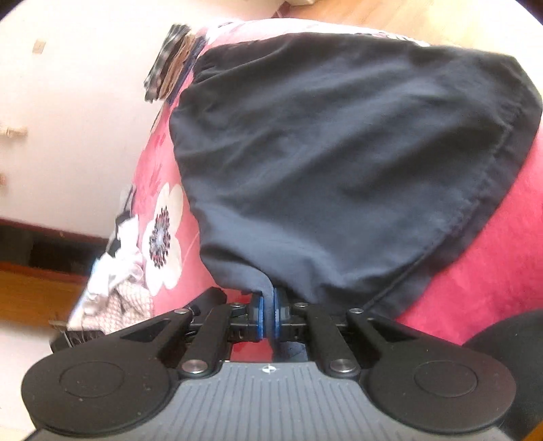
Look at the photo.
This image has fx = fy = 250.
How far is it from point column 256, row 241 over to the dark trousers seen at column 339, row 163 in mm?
79
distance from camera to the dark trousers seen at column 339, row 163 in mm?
168
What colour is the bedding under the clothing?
The bedding is mainly a bright pinkish red.
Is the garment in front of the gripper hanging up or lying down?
It is lying down, spread out with a bend in it.
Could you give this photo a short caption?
A robot's gripper reaches towards a piece of clothing laid out on a bed.
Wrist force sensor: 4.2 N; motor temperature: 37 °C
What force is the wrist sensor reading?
The wrist force sensor reads 4.2 N.
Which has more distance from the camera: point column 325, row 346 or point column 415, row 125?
point column 415, row 125
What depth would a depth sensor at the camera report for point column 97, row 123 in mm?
1246
